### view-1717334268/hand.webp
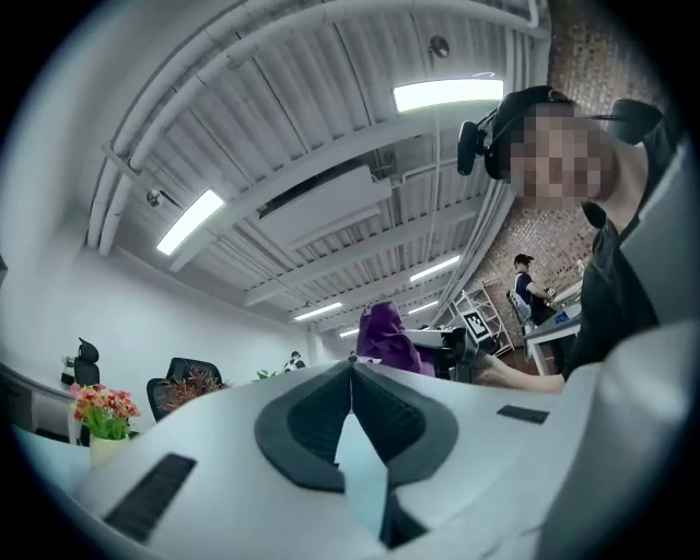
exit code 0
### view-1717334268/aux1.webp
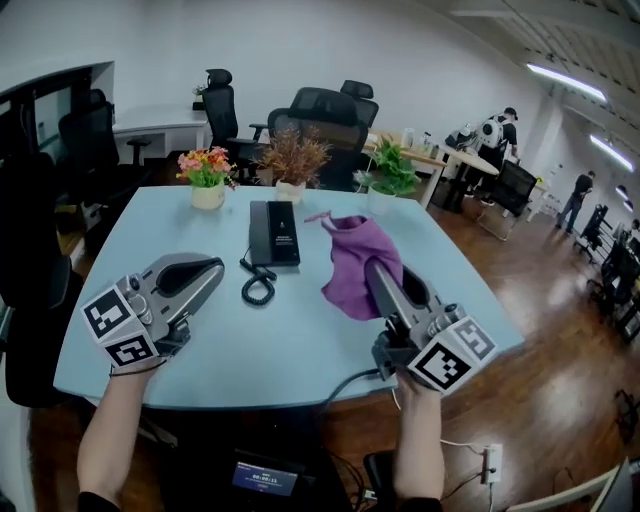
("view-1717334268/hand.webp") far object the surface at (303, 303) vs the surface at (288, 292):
surface at (303, 303)
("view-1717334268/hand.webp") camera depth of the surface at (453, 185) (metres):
2.5
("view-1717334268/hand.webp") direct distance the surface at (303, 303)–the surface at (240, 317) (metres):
1.9
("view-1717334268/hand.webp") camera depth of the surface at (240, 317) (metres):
3.3
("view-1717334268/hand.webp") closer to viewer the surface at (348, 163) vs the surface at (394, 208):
surface at (348, 163)
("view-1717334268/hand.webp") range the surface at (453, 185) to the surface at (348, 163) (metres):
2.0
